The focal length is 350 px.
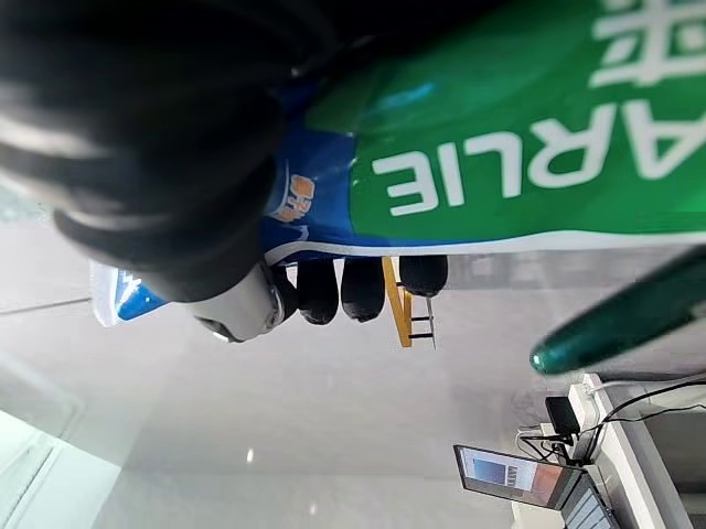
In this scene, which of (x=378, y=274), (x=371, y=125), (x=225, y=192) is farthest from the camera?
(x=378, y=274)

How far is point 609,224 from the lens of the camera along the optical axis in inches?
3.29

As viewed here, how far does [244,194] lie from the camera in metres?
0.069

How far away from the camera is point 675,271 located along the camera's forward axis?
77 mm

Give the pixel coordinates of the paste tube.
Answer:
(530,142)

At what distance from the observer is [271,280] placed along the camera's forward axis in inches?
4.07

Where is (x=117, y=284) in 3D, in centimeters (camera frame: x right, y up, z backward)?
(-7.0, -0.1, -11.2)

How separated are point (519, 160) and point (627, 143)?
0.064 ft

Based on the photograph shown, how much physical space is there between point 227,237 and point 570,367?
0.098 metres

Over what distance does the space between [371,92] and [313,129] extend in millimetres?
17

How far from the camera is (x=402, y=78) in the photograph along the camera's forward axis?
0.075 m

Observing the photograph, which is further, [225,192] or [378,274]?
[378,274]

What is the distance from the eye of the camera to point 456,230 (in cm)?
9.8

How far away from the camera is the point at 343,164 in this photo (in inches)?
3.64

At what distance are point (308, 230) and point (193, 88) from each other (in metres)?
0.050

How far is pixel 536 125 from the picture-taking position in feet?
0.238

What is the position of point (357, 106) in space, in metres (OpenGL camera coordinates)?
(0.005, 0.042, -0.084)

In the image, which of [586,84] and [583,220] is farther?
[583,220]
